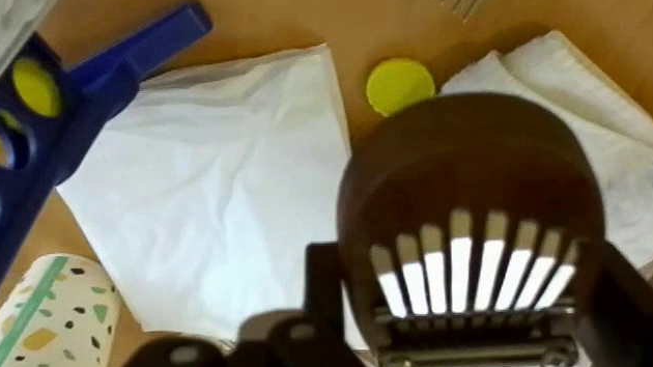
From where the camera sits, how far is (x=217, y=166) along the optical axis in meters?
0.40

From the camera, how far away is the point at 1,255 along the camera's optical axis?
0.25 metres

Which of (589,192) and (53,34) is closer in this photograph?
(589,192)

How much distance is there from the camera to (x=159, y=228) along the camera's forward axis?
43.1cm

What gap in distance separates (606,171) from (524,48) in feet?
0.24

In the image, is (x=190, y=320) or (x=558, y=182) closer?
(x=558, y=182)

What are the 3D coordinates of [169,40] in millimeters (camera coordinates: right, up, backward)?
(-70, 63, -338)

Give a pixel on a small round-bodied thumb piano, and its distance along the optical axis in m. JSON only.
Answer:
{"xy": [470, 168], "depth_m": 0.135}

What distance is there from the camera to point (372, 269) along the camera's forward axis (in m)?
0.14

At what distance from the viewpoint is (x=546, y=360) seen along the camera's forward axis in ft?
0.50

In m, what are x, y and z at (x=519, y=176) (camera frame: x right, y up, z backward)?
(0.034, 0.001, -0.136)

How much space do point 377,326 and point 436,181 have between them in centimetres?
3.4

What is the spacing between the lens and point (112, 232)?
0.44 meters

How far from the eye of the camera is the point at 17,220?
0.26 meters

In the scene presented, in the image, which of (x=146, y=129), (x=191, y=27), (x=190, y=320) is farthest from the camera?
(x=190, y=320)

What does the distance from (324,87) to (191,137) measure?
0.08 metres

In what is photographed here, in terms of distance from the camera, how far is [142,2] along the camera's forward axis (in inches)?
13.31
